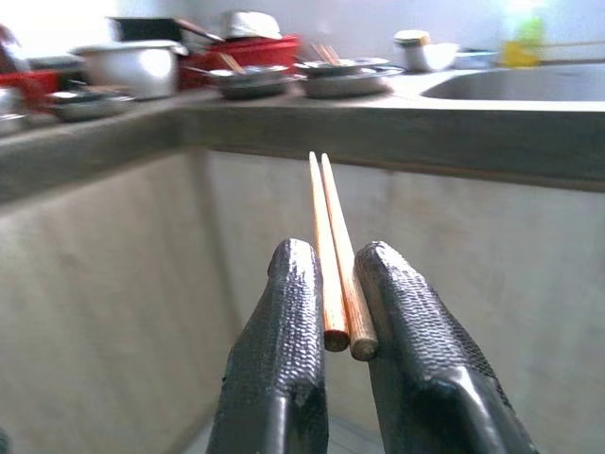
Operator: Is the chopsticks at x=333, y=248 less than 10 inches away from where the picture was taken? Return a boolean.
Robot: True
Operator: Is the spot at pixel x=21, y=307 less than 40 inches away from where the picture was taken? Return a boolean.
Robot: True
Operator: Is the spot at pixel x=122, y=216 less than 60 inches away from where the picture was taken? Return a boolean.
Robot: True
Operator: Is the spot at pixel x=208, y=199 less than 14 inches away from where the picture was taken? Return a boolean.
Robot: False
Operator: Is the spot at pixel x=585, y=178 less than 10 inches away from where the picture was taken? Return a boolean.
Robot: False
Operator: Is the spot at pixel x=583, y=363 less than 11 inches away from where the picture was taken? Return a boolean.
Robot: False
